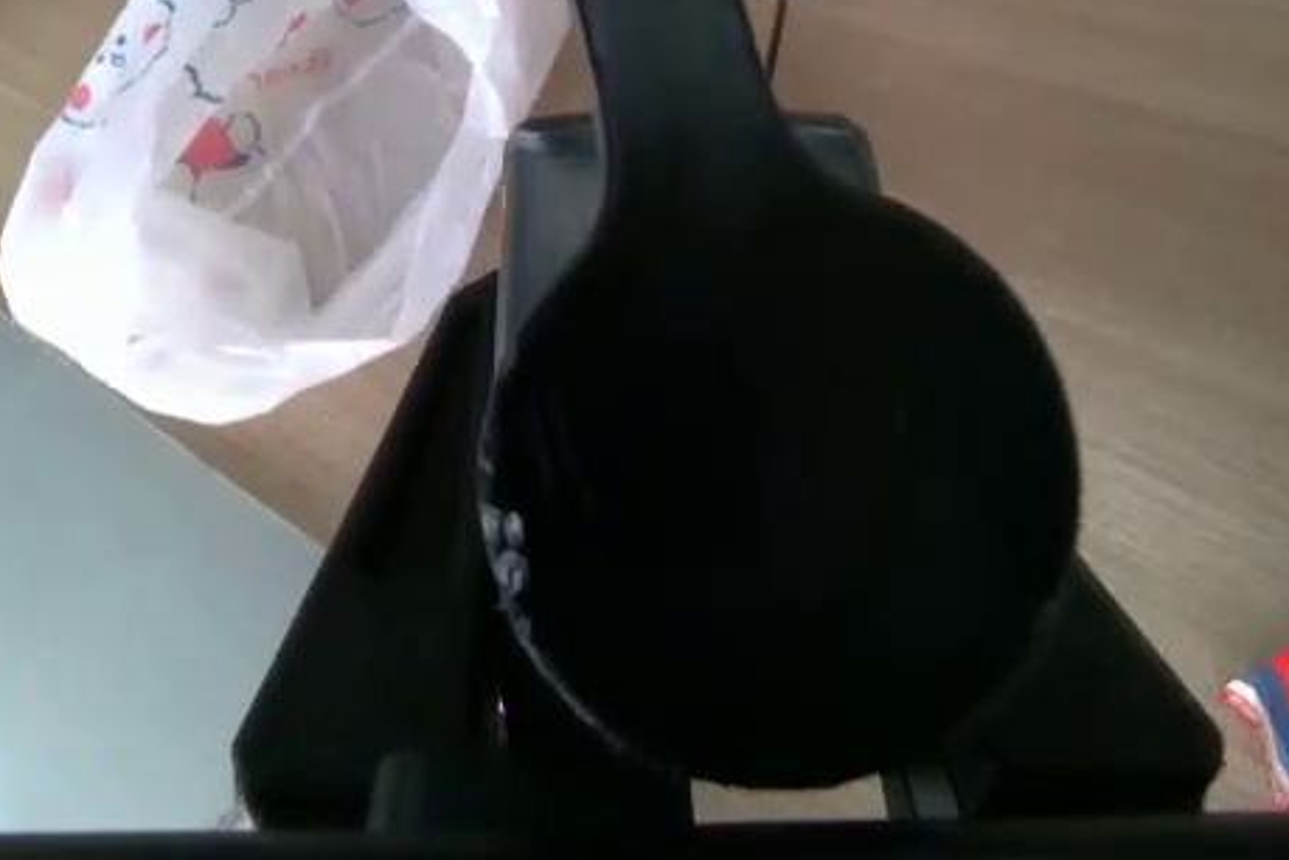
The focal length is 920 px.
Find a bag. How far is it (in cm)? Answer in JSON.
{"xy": [254, 195], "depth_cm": 54.3}
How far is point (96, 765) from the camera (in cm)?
130.5
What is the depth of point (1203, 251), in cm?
37.8
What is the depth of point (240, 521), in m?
1.361
